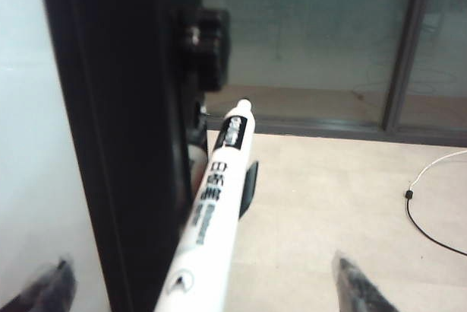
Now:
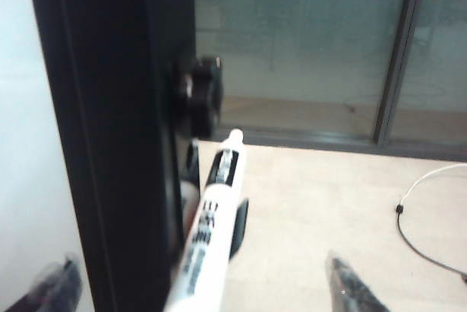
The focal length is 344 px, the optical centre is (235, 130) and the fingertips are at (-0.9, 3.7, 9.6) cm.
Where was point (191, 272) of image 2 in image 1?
[201, 225]
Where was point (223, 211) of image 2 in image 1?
[232, 171]
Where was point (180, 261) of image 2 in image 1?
[188, 218]
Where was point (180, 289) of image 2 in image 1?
[189, 240]
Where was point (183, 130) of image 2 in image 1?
[189, 85]
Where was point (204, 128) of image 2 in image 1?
[212, 81]
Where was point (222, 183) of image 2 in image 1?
[231, 146]
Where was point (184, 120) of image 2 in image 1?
[190, 76]
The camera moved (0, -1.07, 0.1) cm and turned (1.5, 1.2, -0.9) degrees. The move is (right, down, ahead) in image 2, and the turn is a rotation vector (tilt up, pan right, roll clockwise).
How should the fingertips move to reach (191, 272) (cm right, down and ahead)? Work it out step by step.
In image 1: (201, 225)
Lens distortion: small
Corrected for the turn = (201, 225) rotated by (-1.5, -1.2, 0.9) degrees = (192, 234)
Disparity in y = 234 - 272 = -38 px
Pixels from centre = 234 - 130 = 104 px
Depth = (focal length × move down - pixels from centre × move ahead) / disparity = (344 × (-1.07) - 104 × 0.1) / (-38) = (-368.08 - 10.4) / (-38) = -378.48 / (-38) = 10.0 cm
Right of the camera = (x - centre x) × depth / focal length = (191 - 235) × 10.0 / 344 = -1.3 cm
Down from the camera = (y - centre y) × depth / focal length = (272 - 130) × 10.0 / 344 = 4.1 cm
From the fingertips = (right, down, depth) - fingertips = (-1.3, 4.1, 10.0) - (-0.9, 3.7, 9.6) = (-0.4, 0.4, 0.4) cm
Between the fingers? yes
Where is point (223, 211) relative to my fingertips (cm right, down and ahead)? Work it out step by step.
In image 1: (232, 171)
Lens distortion: small
Corrected for the turn = (232, 171) rotated by (-1.5, -1.2, 0.9) degrees = (224, 180)
Disparity in y = 180 - 211 = -31 px
Pixels from centre = 180 - 130 = 50 px
Depth = (focal length × move down - pixels from centre × move ahead) / disparity = (344 × (-1.07) - 50 × 0.1) / (-31) = (-368.08 - 5) / (-31) = -373.08 / (-31) = 12.0 cm
Right of the camera = (x - centre x) × depth / focal length = (223 - 235) × 12.0 / 344 = -0.4 cm
Down from the camera = (y - centre y) × depth / focal length = (211 - 130) × 12.0 / 344 = 2.8 cm
From the fingertips = (right, down, depth) - fingertips = (-0.4, 2.8, 12.0) - (-0.9, 3.7, 9.6) = (0.5, -0.9, 2.4) cm
Between the fingers? no
